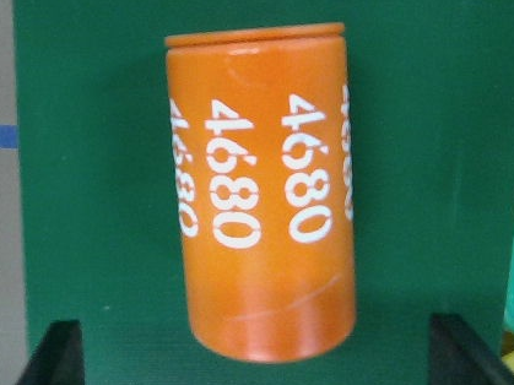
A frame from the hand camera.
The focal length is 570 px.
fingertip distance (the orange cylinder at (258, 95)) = 2.8 inches.
